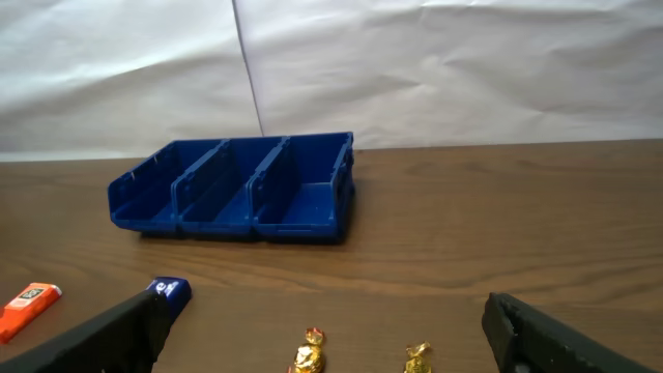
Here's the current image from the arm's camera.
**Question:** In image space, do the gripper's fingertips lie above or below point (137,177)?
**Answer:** Below

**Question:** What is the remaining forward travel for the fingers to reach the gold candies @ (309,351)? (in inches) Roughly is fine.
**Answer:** 4 inches

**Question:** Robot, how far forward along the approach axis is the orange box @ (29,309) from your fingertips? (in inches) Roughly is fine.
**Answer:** 7 inches

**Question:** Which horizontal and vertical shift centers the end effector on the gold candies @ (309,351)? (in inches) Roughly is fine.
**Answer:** Left by 1 inch, down by 6 inches

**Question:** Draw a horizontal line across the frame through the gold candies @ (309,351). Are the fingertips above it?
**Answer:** Yes

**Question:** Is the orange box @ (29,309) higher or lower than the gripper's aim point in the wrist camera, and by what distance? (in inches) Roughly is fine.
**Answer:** Down by 8 inches

